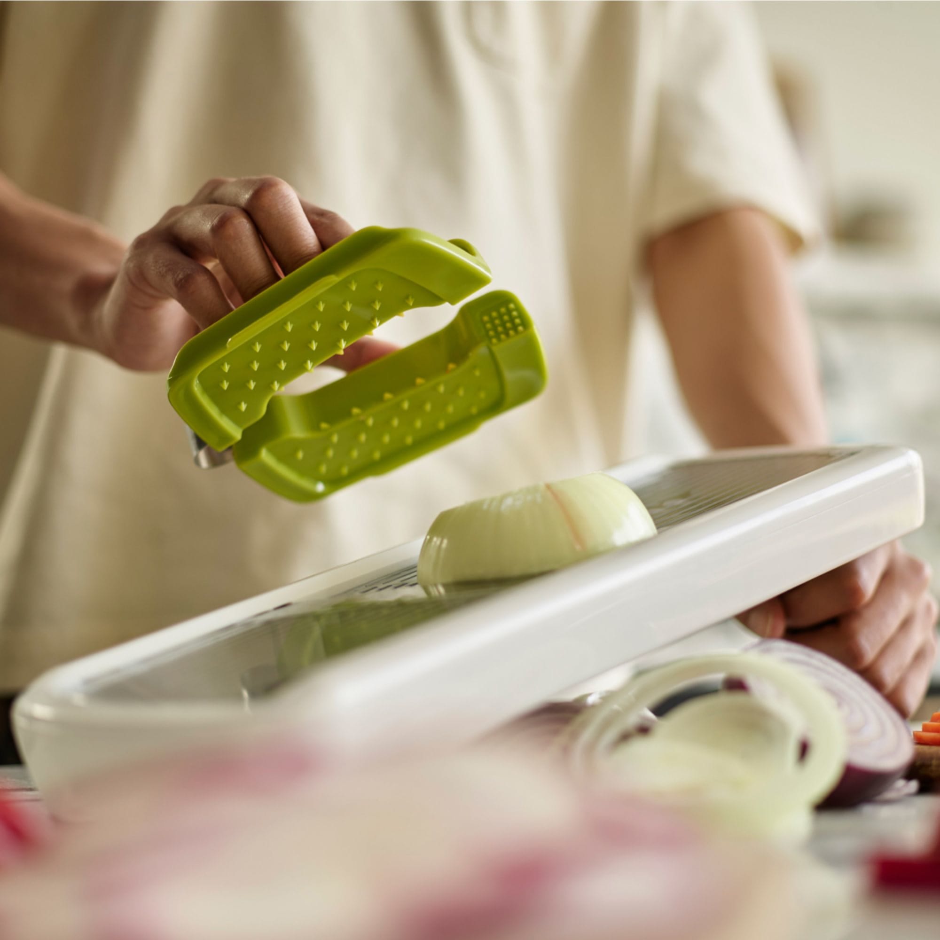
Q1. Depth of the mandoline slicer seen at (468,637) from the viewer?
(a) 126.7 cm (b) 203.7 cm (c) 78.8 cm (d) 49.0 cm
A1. d

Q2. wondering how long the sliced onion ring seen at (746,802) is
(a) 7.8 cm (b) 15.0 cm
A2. a

